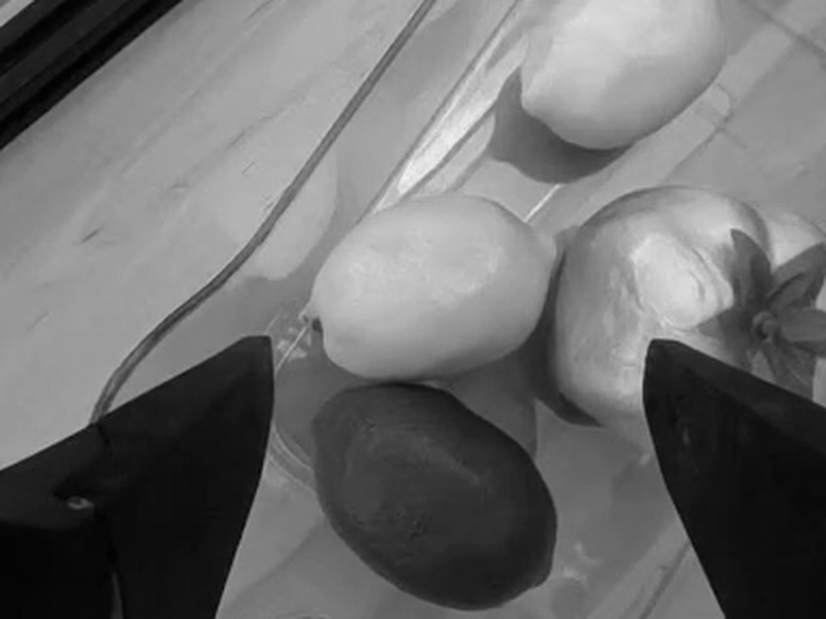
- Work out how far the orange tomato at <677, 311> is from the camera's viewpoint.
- about 17.0 centimetres
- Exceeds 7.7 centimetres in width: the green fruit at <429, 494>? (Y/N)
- N
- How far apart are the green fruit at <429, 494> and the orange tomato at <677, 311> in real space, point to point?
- about 8.2 centimetres
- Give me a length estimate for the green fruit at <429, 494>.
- about 8.0 centimetres
